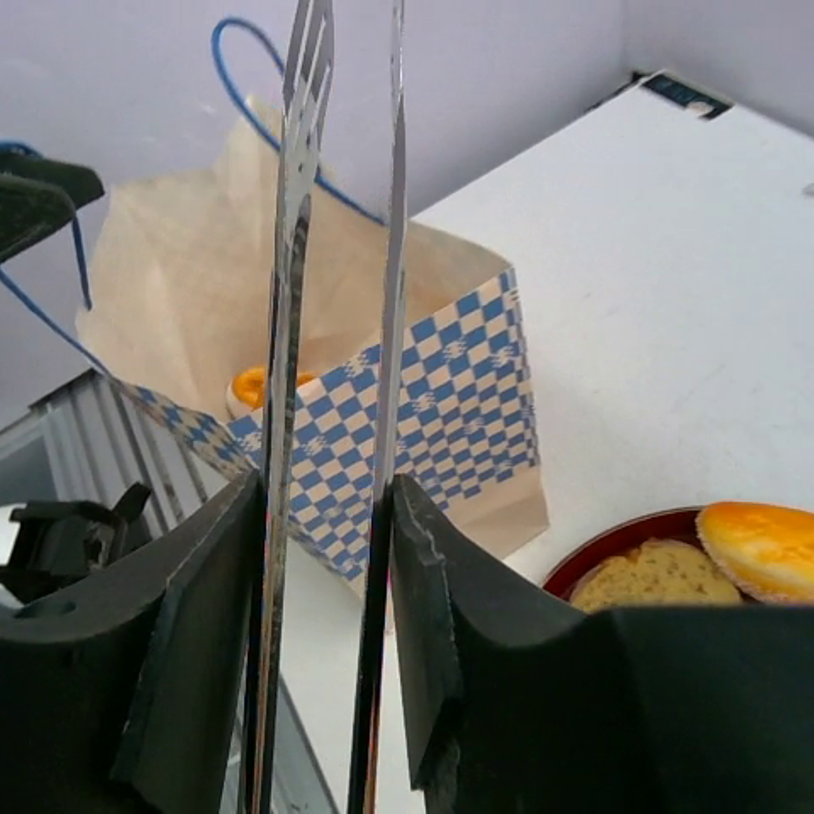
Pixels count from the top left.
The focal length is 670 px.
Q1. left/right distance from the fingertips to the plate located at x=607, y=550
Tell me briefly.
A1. About 18.8 centimeters right, I think.

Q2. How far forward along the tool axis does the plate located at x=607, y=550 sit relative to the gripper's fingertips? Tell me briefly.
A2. 14.5 centimeters from the fingertips.

